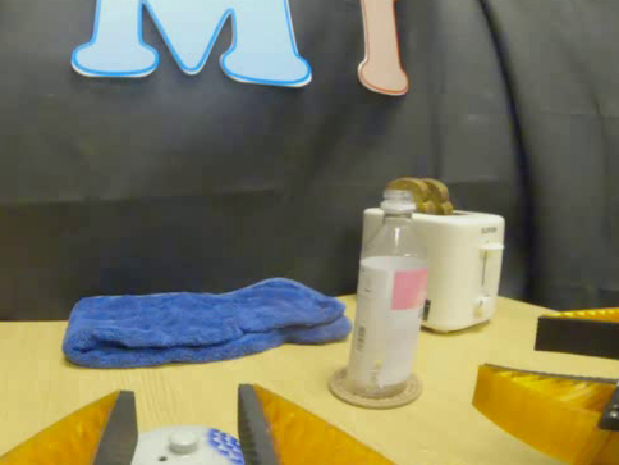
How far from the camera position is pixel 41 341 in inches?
16.45

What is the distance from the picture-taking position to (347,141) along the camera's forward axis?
693mm

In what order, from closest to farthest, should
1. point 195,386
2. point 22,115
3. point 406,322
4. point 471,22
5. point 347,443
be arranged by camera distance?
point 347,443, point 406,322, point 195,386, point 22,115, point 471,22

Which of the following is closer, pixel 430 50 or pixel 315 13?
pixel 315 13

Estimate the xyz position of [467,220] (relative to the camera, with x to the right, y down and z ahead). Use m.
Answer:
(0.207, -0.015, 0.503)

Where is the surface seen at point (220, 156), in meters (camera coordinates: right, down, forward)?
(-0.127, -0.126, 0.577)

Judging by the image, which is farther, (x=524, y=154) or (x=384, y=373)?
(x=524, y=154)

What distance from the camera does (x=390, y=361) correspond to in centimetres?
34.7

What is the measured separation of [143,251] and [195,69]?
31.4 centimetres

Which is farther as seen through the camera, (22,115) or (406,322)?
(22,115)

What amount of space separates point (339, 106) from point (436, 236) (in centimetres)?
31.4

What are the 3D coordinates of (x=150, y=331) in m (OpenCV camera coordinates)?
(-0.175, 0.130, 0.426)

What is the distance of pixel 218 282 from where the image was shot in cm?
60.1

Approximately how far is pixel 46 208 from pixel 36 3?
356mm

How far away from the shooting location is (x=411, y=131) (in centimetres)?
77.6

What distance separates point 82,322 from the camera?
0.44 meters

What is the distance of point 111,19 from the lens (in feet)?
1.53

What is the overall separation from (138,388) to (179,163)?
0.35 meters

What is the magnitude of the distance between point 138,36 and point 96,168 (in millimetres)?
234

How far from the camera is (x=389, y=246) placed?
345 mm

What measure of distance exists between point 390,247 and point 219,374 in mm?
234

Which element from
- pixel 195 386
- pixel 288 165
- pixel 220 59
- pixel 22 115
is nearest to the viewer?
pixel 195 386

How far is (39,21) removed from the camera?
0.41 meters
